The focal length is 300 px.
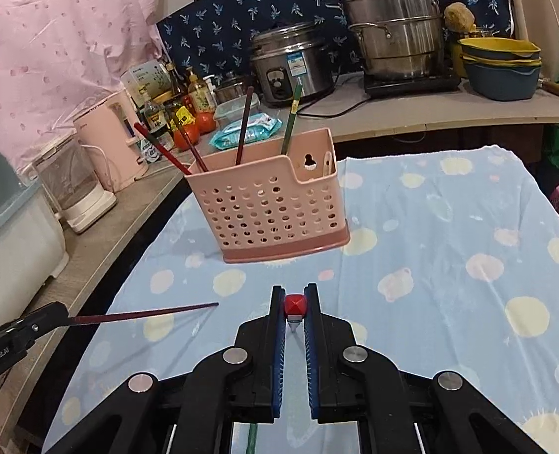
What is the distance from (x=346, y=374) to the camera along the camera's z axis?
72mm

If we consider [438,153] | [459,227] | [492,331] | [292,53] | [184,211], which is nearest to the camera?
[492,331]

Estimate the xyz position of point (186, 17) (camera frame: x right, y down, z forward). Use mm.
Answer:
(-409, -888, 1039)

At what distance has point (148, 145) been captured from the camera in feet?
2.895

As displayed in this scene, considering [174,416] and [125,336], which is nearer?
[174,416]

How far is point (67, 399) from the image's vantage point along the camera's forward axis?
12.05 inches

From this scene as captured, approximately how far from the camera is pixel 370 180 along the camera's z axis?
0.504 metres

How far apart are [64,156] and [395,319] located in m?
0.793

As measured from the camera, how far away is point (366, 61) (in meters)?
0.771

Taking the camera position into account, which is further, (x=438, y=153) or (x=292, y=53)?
(x=292, y=53)

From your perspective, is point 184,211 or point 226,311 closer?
point 226,311

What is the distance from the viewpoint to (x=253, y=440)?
23.0cm

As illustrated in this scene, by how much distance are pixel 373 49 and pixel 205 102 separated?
66.4 cm

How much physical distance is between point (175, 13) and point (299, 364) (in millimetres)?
1381

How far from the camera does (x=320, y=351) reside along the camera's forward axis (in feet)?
0.261

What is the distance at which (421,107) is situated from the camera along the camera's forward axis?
0.649 meters

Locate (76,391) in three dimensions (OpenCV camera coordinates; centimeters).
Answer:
(-29.0, 23.2, 31.6)

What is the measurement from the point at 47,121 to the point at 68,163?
0.729ft

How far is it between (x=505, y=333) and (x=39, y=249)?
70.7 centimetres

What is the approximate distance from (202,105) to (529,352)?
1.191 meters

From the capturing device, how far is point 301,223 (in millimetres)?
393

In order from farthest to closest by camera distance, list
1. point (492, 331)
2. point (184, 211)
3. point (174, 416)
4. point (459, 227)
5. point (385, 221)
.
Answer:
1. point (184, 211)
2. point (385, 221)
3. point (459, 227)
4. point (492, 331)
5. point (174, 416)

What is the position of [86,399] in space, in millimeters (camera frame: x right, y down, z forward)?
(-263, 232, 303)
